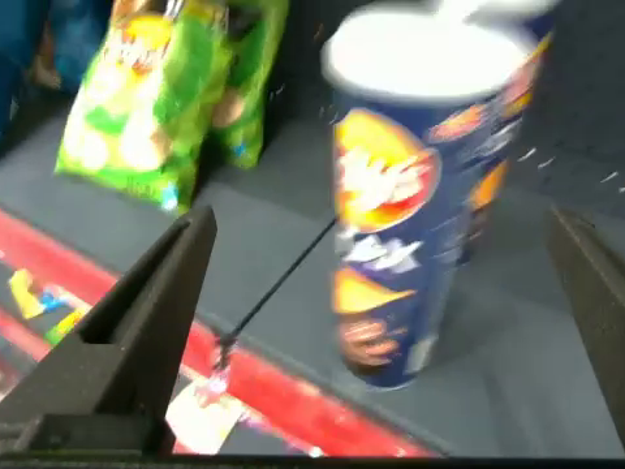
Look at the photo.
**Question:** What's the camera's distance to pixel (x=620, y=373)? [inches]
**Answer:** Around 3.1 inches

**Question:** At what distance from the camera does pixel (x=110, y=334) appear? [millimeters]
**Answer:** Around 83 millimeters

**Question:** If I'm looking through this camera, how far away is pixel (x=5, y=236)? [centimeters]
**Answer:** Around 41.9 centimeters

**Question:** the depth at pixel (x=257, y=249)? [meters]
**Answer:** Around 0.387 meters

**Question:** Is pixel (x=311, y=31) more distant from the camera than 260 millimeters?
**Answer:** Yes

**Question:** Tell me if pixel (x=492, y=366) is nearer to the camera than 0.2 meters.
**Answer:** No

